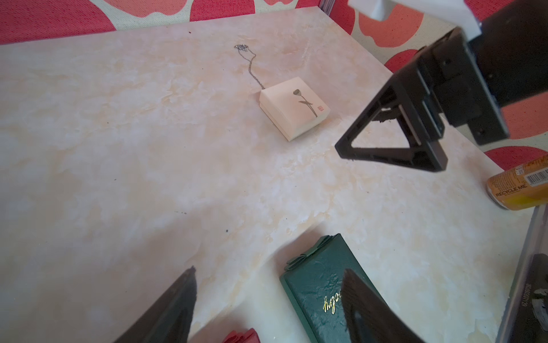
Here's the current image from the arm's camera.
line length the white lift-off lid jewelry box at (293,108) to the green box at (323,293) = 9.5 in.
the white lift-off lid jewelry box at (293,108) depth = 12.3 in.
estimated 3D distance, the point at (267,287) to the point at (398,302) = 6.6 in.
viewer distance to the point at (71,111) = 10.3 in.
closest to lens, the green box at (323,293) or the point at (160,130) = The green box at (323,293).
the point at (314,133) vs the point at (264,216) farther = The point at (314,133).
the point at (201,179) observed depth = 10.2 in.
distance from the point at (264,216) to the point at (201,179) = 3.8 in.
